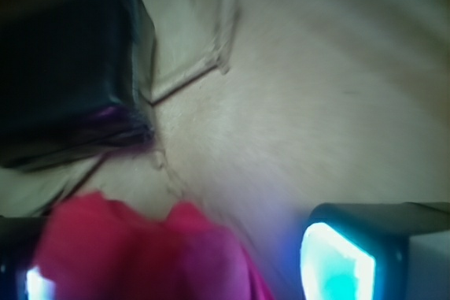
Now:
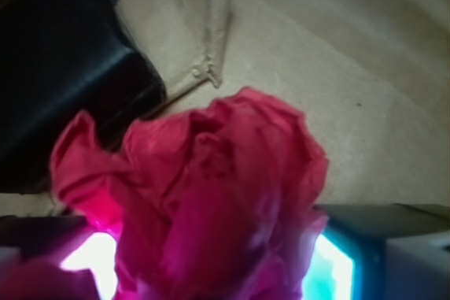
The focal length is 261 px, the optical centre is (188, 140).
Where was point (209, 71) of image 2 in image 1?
[218, 59]
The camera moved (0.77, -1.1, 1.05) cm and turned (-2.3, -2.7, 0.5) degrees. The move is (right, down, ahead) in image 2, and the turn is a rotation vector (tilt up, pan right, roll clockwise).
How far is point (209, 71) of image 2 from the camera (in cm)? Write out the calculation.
Match in image 1: (218, 59)
Lens distortion: small
With the camera's turn undone = (218, 59) rotated by (2.3, 2.7, -0.5) degrees = (230, 46)
Parallax in y = 46 - 71 = -25 px
Pixels from centre = 46 - 140 = -94 px
Depth = (focal length * move down - pixels from centre * move ahead) / parallax = (261 * (-1.1) - (-94) * 1.05) / (-25) = (-287.1 - (-98.7)) / (-25) = -188.4 / (-25) = 7.5 cm
